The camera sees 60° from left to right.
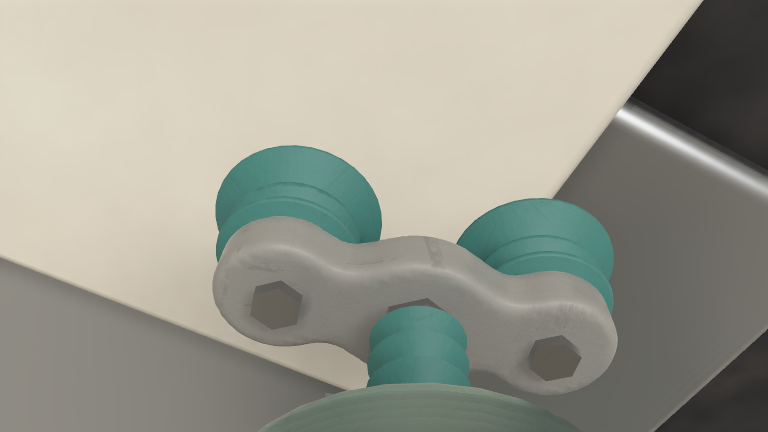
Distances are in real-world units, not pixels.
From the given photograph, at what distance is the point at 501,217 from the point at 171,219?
0.107 m

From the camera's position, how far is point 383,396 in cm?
6.6

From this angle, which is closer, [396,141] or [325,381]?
[396,141]

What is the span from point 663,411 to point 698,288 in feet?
0.188

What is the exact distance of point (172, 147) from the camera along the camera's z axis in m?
0.181

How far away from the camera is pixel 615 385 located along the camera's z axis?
0.778ft

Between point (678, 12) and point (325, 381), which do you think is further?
point (325, 381)

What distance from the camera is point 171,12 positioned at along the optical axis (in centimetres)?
16.1

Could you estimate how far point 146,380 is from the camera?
0.245 metres

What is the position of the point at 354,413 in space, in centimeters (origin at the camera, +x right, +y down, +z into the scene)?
(-0.3, 1.9, 6.5)

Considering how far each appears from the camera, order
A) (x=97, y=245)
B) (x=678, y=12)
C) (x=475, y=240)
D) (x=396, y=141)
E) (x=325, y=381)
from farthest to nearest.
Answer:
(x=325, y=381) > (x=97, y=245) > (x=396, y=141) > (x=678, y=12) > (x=475, y=240)

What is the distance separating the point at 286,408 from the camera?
250 mm

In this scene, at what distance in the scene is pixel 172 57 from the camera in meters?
0.167

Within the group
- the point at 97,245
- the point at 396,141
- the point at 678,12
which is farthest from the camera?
the point at 97,245

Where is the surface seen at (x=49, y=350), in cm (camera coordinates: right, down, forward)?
(-12.0, 4.8, 23.8)

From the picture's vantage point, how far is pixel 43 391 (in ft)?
0.820

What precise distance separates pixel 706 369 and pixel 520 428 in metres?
0.197

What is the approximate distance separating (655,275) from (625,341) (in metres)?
0.029

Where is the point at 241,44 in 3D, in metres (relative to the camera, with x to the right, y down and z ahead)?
(-0.035, -0.043, 0.165)

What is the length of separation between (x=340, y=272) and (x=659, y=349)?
16.1 centimetres

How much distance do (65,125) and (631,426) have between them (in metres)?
0.217

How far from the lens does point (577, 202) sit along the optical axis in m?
0.198

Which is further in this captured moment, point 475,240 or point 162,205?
point 162,205
